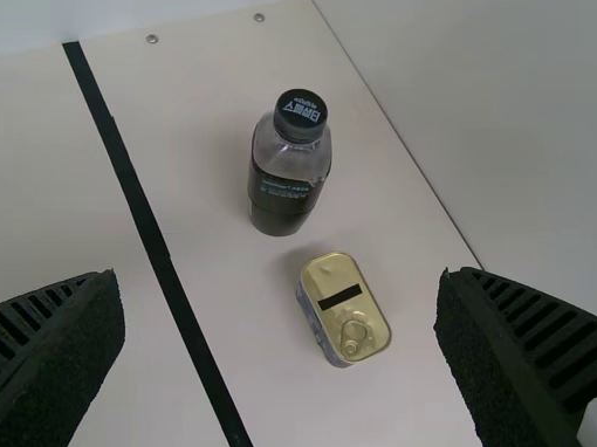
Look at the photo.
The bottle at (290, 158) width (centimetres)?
6.6
